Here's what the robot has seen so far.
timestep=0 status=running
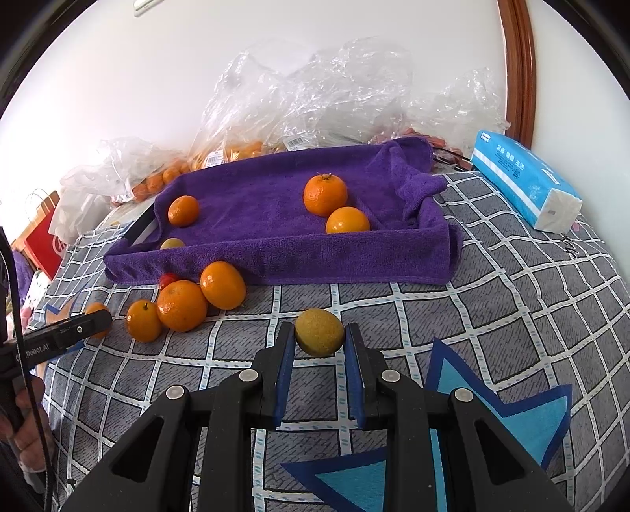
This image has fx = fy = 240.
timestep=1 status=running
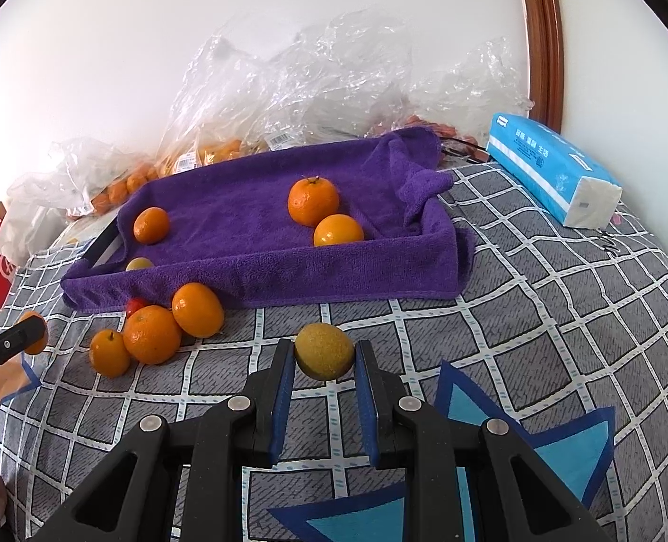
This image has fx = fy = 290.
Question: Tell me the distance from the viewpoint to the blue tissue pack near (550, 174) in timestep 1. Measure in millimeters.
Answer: 201 millimetres

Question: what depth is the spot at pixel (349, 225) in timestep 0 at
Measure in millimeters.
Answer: 177 millimetres

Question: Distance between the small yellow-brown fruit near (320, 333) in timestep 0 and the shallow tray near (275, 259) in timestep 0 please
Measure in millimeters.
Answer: 73 millimetres

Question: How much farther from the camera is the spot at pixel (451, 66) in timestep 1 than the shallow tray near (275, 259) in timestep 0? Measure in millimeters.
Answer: 217 millimetres

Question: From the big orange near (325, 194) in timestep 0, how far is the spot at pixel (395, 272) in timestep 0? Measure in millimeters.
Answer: 99 millimetres

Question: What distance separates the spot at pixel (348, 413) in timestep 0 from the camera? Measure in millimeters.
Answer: 107 millimetres

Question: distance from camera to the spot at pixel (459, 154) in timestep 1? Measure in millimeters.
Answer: 318 millimetres

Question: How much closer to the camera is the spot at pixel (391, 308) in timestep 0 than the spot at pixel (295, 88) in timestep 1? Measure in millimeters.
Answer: 171 millimetres

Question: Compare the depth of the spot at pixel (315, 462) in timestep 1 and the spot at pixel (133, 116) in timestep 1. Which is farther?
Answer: the spot at pixel (133, 116) in timestep 1

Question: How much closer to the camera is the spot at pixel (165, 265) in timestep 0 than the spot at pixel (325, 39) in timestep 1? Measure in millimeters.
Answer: 45 millimetres

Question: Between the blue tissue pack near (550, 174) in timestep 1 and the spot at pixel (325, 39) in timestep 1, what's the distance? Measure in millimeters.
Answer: 248 millimetres

